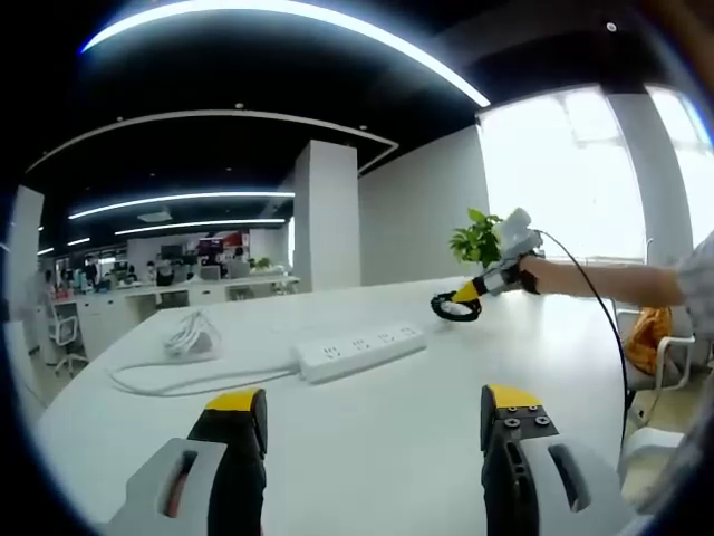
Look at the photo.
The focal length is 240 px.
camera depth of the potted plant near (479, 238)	0.94 metres
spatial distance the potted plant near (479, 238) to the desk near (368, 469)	1.00 metres
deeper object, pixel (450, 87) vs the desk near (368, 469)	pixel (450, 87)
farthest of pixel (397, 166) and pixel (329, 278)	pixel (397, 166)
